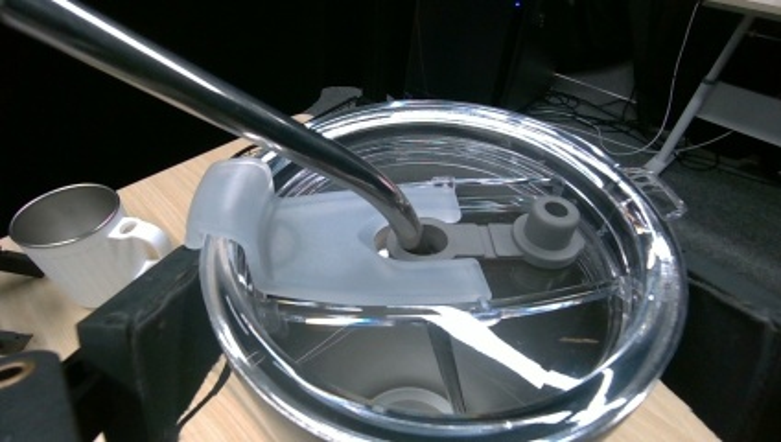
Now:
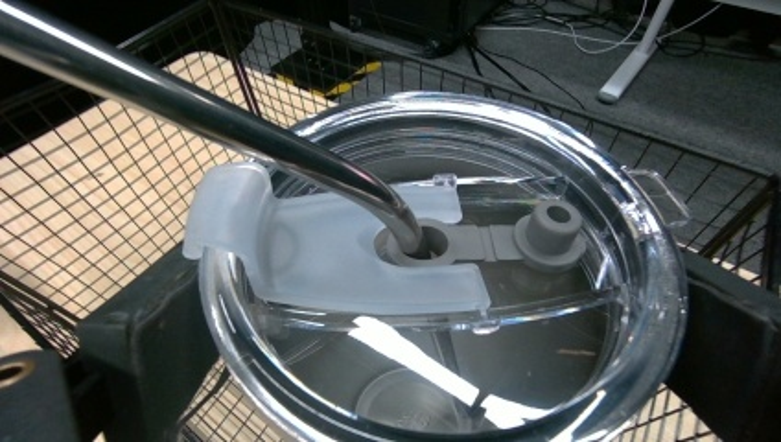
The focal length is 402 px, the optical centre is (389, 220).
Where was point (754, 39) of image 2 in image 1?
[764, 165]
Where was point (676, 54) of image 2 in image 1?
[692, 167]
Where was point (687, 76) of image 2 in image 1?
[701, 188]
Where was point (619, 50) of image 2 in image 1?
[640, 156]
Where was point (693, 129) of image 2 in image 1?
[702, 236]
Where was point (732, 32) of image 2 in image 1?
[744, 155]
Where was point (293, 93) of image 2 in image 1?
hidden
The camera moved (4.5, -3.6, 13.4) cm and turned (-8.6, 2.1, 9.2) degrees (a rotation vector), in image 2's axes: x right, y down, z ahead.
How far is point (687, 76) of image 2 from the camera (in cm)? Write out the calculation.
In image 1: (701, 188)
Lens distortion: small
With the camera's turn undone = (701, 188) rotated by (8.6, -2.1, -9.2) degrees = (674, 79)
Parallax in x = 674 - 687 = -13 px
Pixels from centre = 674 - 389 = 285 px
Depth = (focal length × move right - pixels from centre × move ahead) / parallax = (402 × 4.5 - 285 × 13.4) / (-13) = (1809 - 3819) / (-13) = -2010 / (-13) = 154.6 cm
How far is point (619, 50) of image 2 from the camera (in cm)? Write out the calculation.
In image 1: (640, 156)
Lens distortion: small
With the camera's turn undone = (640, 156) rotated by (8.6, -2.1, -9.2) degrees = (612, 55)
Parallax in x = 612 - 619 = -7 px, too small to triangulate
Depth by eye ≈ 163.0 cm
